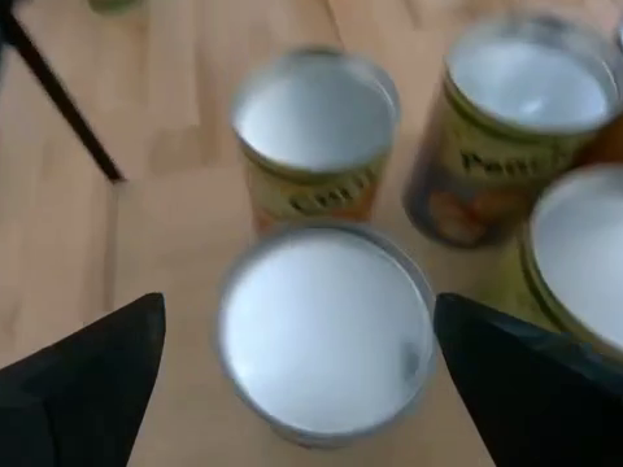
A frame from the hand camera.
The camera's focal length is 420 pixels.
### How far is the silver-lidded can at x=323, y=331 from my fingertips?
roughly 2.4cm

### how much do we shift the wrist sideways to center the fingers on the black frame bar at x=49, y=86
Something like 11.9cm to the left.

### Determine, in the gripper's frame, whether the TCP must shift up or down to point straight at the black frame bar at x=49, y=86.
Move the gripper up.

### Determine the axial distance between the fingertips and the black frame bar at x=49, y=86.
The black frame bar at x=49, y=86 is 12.5cm ahead.

